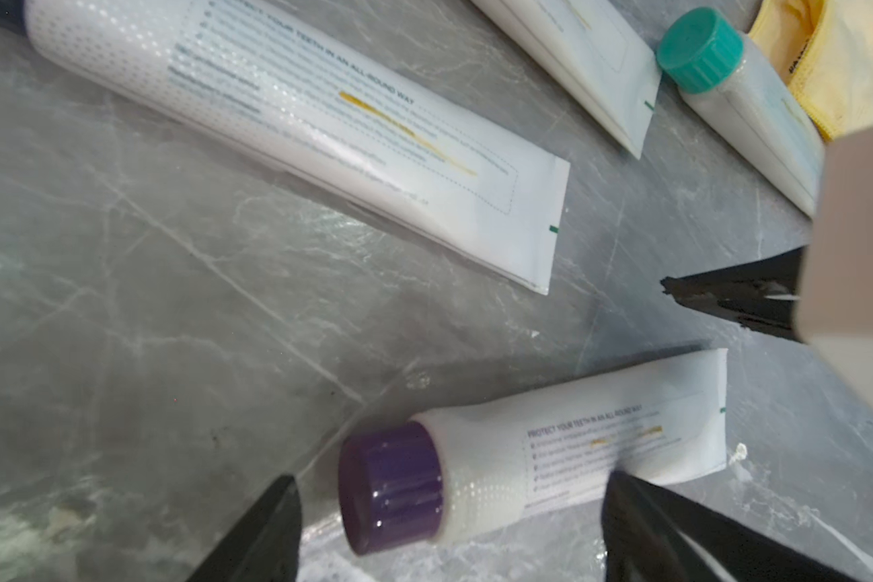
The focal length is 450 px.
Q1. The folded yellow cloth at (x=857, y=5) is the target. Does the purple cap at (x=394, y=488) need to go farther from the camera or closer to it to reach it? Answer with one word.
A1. farther

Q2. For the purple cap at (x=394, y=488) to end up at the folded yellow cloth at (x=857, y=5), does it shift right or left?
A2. right

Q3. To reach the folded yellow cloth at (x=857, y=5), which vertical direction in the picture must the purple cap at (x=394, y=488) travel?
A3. up

